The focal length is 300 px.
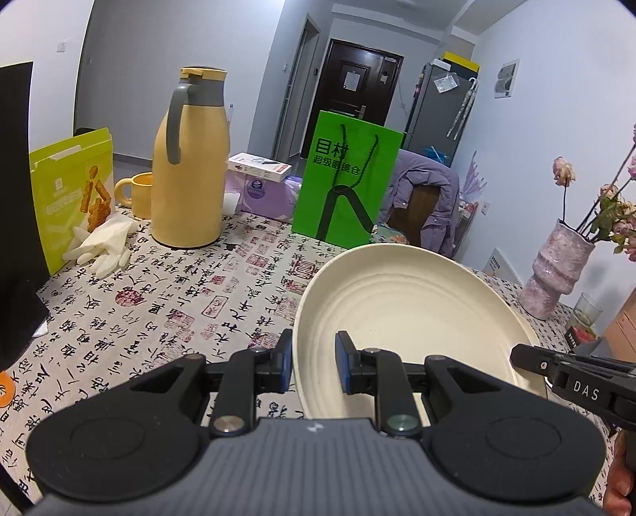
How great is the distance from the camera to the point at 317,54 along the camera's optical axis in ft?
12.002

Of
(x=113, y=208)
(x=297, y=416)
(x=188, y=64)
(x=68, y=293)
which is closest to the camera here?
(x=297, y=416)

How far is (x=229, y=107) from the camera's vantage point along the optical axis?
2.540m

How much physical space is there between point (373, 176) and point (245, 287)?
338mm

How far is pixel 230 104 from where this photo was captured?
8.287ft

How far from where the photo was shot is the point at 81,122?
108.87 inches

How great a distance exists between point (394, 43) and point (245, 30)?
2.759 metres

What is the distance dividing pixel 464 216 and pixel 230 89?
2.396 meters

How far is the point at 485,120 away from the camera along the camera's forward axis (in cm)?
209.2

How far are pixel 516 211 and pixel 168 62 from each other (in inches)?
134.99

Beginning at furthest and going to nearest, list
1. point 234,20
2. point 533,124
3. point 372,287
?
1. point 234,20
2. point 533,124
3. point 372,287

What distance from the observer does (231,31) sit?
2133mm

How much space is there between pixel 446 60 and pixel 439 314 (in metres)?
3.450

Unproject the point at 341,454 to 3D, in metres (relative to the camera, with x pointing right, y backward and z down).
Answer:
(0.005, -0.050, 0.038)

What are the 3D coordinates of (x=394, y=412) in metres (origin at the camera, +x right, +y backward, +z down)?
(0.019, -0.065, 0.037)

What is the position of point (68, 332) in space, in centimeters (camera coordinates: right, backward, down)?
(-32.3, -27.9, 8.9)

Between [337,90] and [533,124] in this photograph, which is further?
[337,90]

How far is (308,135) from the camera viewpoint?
4.643 meters

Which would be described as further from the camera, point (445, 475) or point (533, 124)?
point (533, 124)

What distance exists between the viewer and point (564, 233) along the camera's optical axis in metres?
0.524

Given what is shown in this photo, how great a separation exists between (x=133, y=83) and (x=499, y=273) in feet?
12.940

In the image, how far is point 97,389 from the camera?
0.239 meters

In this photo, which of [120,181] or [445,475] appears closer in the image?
[445,475]
